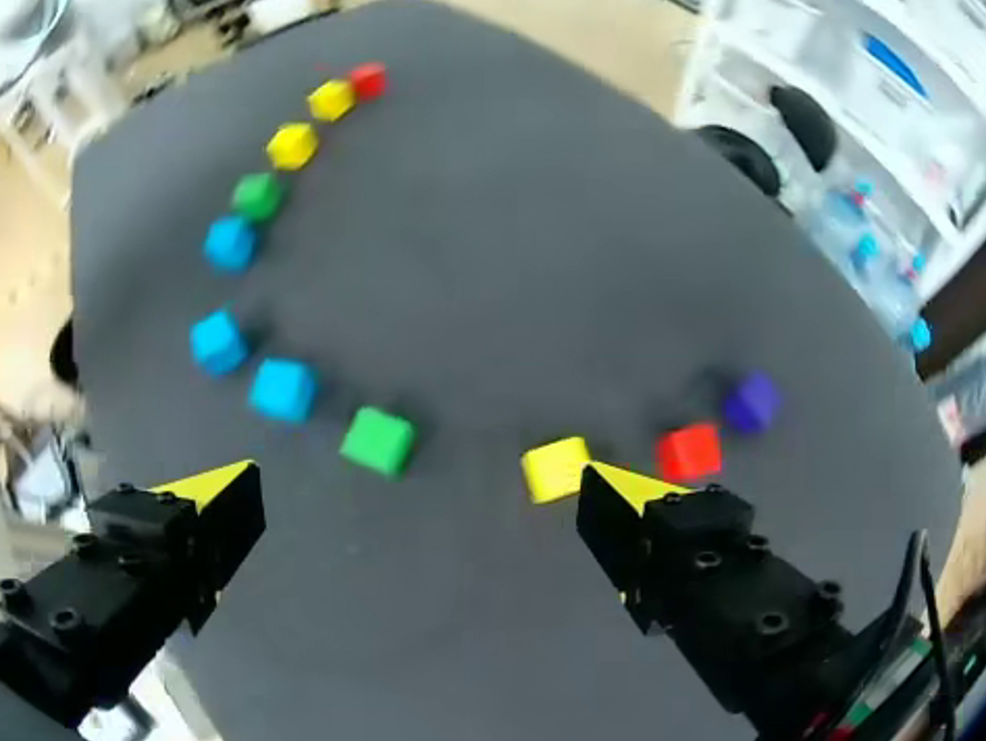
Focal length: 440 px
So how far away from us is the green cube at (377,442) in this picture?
Approx. 9.7 inches
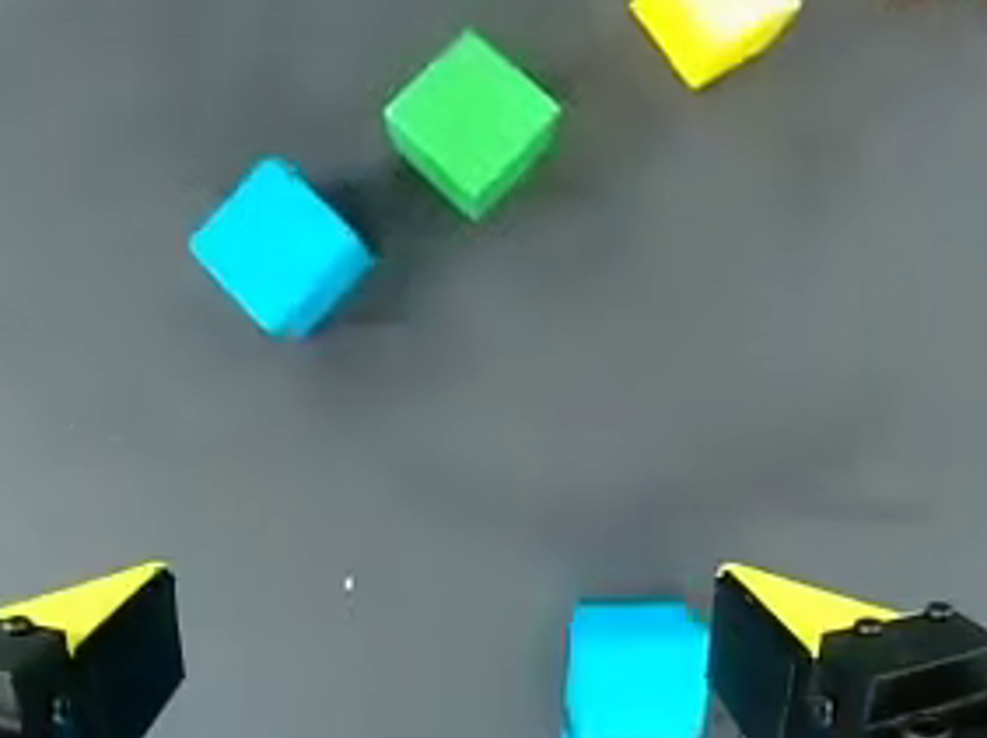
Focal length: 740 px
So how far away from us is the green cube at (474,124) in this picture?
Approx. 6.5 inches
